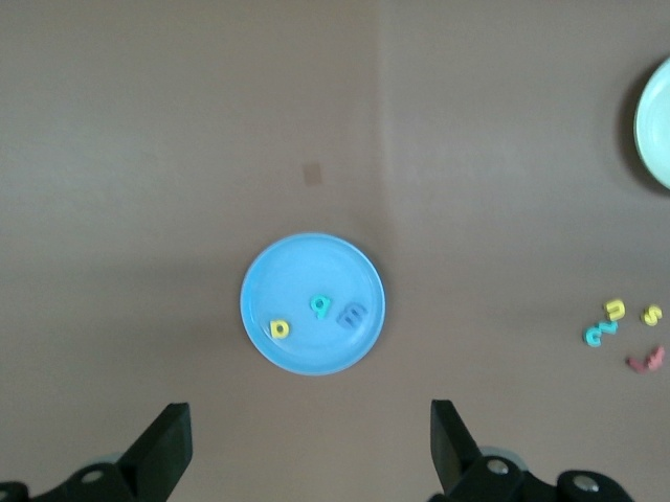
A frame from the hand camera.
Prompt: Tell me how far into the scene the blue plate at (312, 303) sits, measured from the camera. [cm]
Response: 57.1

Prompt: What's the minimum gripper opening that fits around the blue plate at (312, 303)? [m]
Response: 0.197

